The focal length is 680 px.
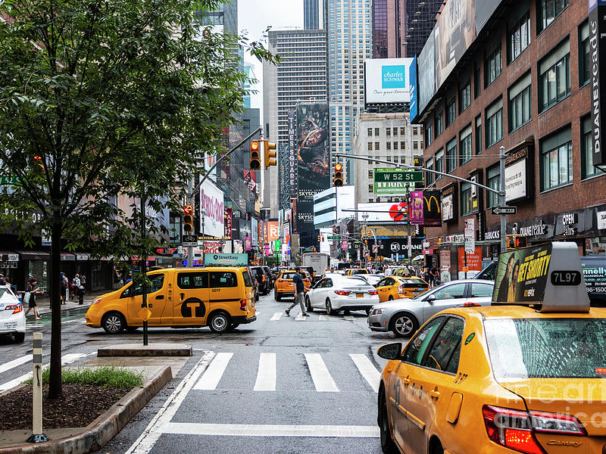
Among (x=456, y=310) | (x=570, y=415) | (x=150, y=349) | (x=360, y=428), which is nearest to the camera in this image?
(x=570, y=415)

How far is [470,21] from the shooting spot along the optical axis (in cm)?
4593

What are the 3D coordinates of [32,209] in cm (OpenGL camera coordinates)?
(-376, 25, -933)

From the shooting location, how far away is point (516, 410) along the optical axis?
3.82 metres

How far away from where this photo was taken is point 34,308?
87.6 feet

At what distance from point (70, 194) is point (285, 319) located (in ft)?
55.6

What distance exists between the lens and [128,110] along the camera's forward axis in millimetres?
8622

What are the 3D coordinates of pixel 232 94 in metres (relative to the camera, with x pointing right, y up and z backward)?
(-1.04, 1.97, -10.06)

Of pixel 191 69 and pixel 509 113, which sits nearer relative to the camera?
pixel 191 69

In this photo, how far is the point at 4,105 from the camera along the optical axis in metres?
7.53

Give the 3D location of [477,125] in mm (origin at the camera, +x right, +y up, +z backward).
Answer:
(12250, 7096, -47636)

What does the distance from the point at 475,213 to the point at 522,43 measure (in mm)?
13300

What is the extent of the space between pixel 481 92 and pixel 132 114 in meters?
41.2

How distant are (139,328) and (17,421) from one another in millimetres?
13781

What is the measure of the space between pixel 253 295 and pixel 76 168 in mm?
12713

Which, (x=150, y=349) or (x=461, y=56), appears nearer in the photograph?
(x=150, y=349)

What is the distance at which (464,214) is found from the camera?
5198 centimetres

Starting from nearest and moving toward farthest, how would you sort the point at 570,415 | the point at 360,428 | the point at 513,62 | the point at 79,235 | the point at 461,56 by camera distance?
the point at 570,415 < the point at 360,428 < the point at 79,235 < the point at 513,62 < the point at 461,56

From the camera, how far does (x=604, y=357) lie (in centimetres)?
430

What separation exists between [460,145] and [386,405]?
47927mm

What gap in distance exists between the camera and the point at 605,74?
24109 millimetres

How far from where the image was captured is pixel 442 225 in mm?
59606

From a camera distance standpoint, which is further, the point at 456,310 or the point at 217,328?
the point at 217,328
